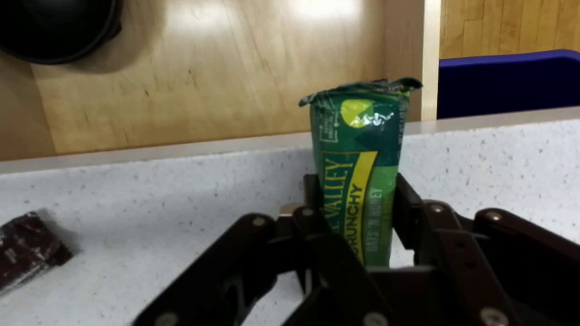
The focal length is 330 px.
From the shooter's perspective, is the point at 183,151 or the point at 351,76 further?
the point at 351,76

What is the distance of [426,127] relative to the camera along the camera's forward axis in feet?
0.696

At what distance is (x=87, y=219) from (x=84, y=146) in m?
0.174

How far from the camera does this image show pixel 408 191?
0.481 ft

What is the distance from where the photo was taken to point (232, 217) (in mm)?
203

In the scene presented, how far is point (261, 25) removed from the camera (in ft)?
1.038

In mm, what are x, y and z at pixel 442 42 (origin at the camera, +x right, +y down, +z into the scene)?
(458, -356, 1011)

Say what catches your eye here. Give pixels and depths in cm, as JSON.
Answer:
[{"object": "green granola bar wrapper", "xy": [356, 131], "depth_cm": 13.4}, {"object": "open drawer", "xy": [204, 99], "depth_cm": 33.2}, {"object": "dark brown bar", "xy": [30, 249], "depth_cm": 18.2}]

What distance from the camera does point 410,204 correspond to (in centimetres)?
13.6

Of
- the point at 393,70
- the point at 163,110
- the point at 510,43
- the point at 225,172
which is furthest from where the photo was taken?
the point at 510,43

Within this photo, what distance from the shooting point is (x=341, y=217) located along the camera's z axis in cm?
15.0

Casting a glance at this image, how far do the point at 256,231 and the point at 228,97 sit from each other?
241 millimetres

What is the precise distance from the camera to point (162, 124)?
0.337 metres

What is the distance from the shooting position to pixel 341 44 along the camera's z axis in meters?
0.325

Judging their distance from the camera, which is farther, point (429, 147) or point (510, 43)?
point (510, 43)

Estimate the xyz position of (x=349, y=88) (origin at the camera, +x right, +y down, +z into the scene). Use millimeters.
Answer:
(24, -29, 138)

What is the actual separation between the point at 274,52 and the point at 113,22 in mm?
139

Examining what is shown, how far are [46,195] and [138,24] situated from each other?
18.9 centimetres
